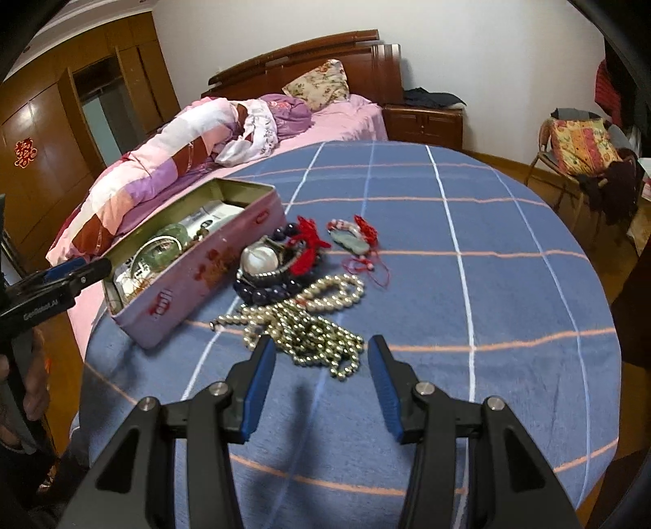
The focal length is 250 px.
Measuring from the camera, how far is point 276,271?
0.636 feet

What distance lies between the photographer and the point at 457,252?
0.189 meters

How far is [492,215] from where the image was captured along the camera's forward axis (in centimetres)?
20.7

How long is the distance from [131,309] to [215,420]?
0.488 feet

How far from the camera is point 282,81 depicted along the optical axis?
152.1cm

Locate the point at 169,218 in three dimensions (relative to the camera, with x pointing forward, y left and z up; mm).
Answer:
(285, 198, 80)

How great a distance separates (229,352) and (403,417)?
0.456ft

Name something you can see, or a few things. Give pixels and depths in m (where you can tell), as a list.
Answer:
- pearl necklace (309,321)
- rolled quilt (162,171): 0.775 m
- red-corded pendant (350,240): 0.221 m
- round table (488,285): 0.159 m
- watch (261,260): 0.204 m
- pink tin box (191,280): 0.194 m

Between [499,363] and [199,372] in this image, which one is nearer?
[499,363]

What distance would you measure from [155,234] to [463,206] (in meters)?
0.371

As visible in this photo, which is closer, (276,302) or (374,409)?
(374,409)

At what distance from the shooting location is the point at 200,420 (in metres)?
0.059

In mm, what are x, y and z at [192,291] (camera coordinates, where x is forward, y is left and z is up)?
(197, 108, -11)

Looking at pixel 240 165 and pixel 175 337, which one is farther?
pixel 240 165

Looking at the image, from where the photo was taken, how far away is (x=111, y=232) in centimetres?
71.0

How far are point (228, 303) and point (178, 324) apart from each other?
52 millimetres

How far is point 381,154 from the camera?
1.124 ft

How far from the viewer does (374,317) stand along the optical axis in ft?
0.549
